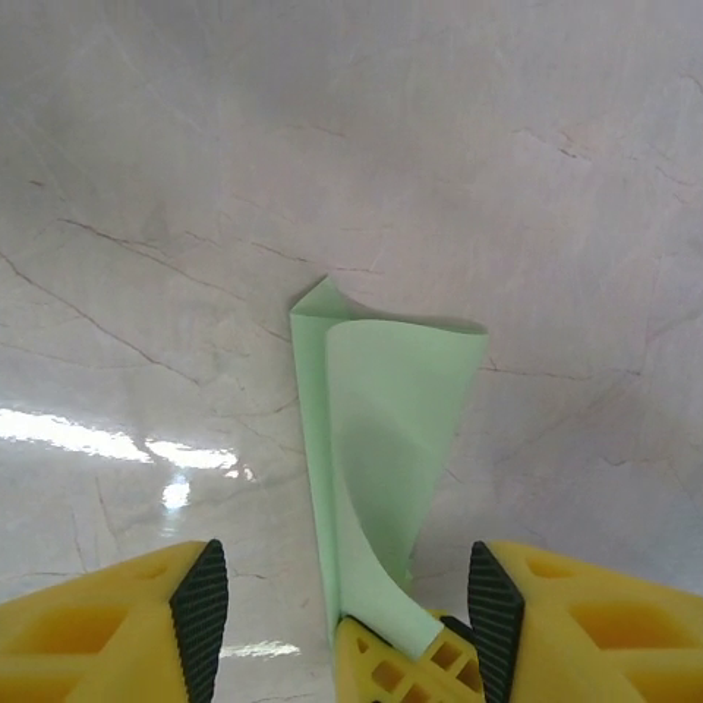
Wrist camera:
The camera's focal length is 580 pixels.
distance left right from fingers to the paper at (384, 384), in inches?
0.5 in to the right

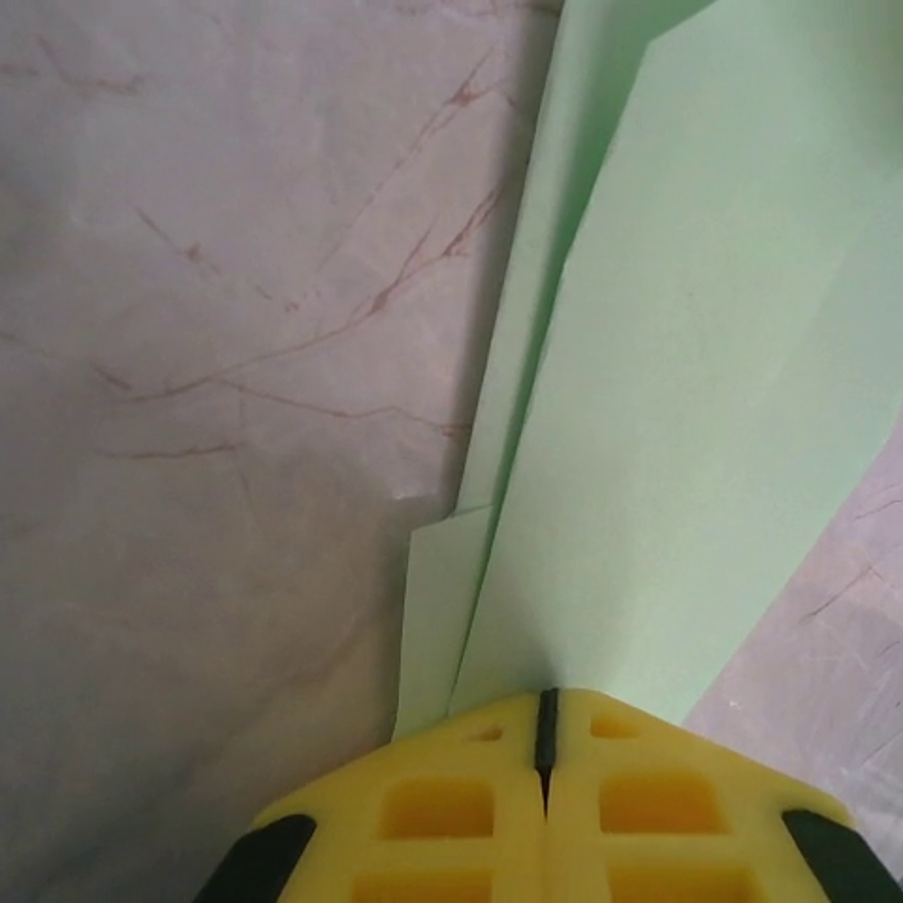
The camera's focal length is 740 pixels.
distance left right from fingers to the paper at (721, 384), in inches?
0.9 in to the right

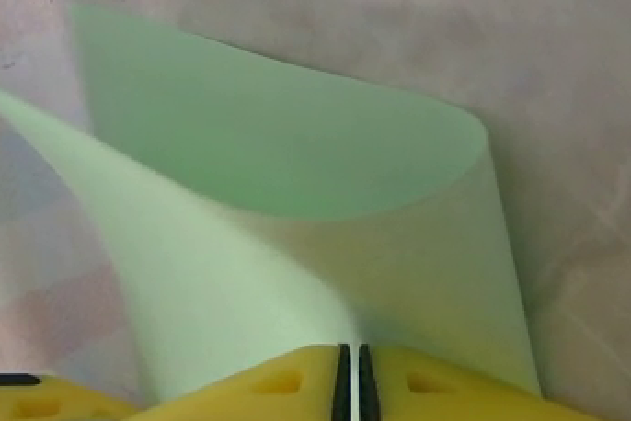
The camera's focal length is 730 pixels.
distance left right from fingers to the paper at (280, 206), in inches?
0.4 in to the left

